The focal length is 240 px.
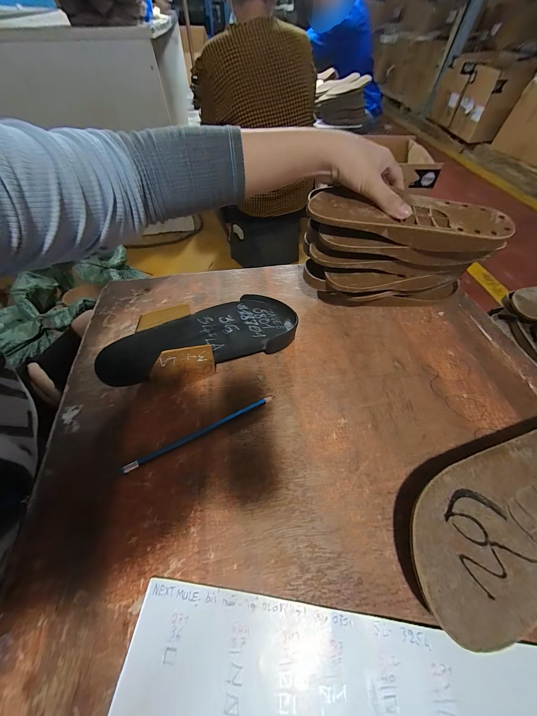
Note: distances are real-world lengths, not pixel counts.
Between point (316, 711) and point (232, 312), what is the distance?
356mm

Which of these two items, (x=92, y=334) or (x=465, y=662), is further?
(x=92, y=334)

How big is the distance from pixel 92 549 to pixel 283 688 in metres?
0.183

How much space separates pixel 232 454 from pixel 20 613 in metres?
0.196

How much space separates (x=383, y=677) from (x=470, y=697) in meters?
0.057

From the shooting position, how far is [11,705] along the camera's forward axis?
0.168 metres

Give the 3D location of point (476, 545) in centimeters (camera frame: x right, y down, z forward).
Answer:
(16.0, 14.5, 18.8)

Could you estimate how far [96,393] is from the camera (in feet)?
0.981

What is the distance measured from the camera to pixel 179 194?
0.905 feet

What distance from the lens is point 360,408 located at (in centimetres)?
28.3

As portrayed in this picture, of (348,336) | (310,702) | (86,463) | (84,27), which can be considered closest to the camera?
(310,702)

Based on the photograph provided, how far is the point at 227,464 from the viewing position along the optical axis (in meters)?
0.252

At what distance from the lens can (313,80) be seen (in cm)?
89.0

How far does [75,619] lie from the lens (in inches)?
7.51

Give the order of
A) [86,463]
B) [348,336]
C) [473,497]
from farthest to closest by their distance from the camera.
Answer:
[348,336]
[86,463]
[473,497]

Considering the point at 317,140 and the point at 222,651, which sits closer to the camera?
the point at 222,651

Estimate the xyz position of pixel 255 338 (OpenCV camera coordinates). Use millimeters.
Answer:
(-17, -25, 309)

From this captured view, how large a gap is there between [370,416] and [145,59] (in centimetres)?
152.8

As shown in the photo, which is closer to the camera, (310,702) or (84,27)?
(310,702)

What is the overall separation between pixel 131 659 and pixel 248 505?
125 mm

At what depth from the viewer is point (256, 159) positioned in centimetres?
27.4

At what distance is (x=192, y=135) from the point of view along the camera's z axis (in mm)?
255

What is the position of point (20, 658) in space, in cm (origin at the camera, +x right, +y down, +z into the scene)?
(-18.3, 22.2, 18.0)
